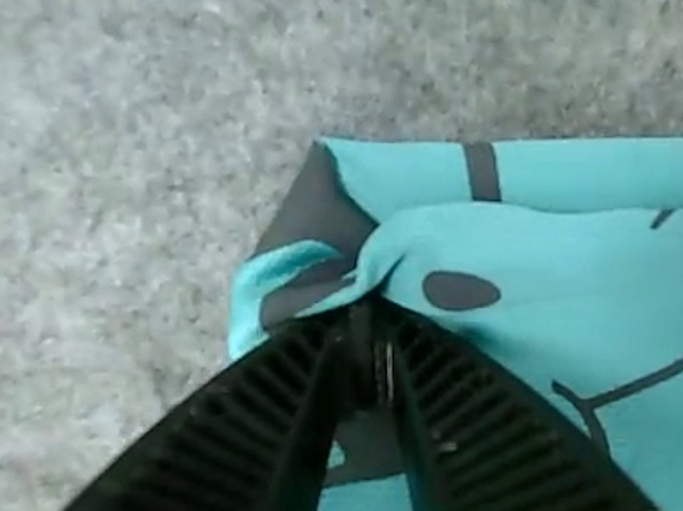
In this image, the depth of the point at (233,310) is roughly five inches.
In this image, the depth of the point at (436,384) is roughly four inches.
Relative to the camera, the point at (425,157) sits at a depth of five inches.
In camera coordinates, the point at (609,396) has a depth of five inches.
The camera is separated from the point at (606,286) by five inches.
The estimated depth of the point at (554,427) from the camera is four inches.
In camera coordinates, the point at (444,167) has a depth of five inches.
